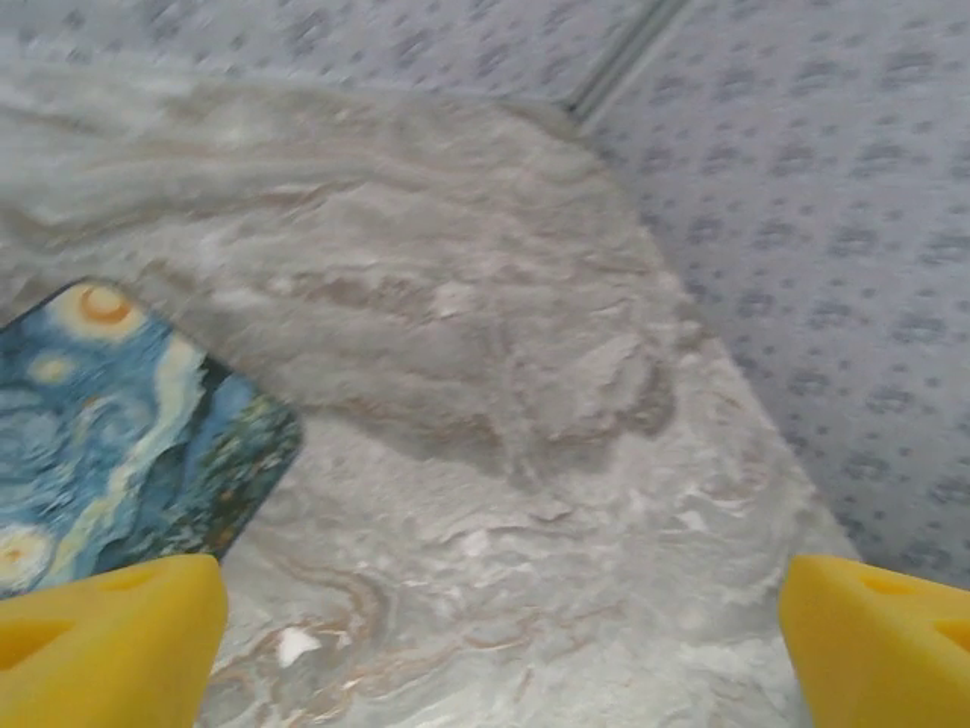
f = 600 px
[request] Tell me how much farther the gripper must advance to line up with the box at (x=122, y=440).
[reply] About 14.1 cm.
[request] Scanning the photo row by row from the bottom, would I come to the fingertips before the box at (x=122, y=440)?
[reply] Yes.
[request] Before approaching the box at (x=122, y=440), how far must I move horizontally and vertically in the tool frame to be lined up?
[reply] 16.0 cm left / 6.5 cm down.
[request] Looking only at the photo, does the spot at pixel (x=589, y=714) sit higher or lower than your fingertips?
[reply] Lower.
